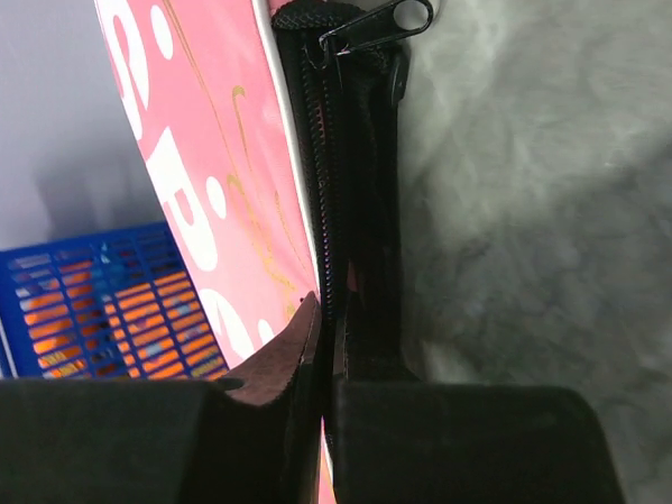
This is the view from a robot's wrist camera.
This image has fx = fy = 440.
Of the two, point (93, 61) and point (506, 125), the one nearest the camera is point (506, 125).
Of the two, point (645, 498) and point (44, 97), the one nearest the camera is point (645, 498).
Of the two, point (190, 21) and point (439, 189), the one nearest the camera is point (439, 189).
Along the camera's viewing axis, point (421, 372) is 6 inches out.
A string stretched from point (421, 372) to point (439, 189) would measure 3 inches.
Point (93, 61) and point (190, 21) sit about 12 inches from each other.
